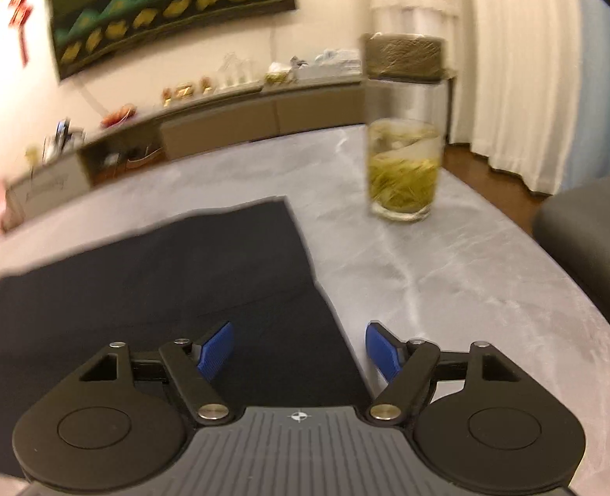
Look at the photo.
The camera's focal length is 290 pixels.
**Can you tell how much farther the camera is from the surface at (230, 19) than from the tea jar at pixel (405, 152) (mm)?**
981

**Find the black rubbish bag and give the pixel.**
black rubbish bag not visible

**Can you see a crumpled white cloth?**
no

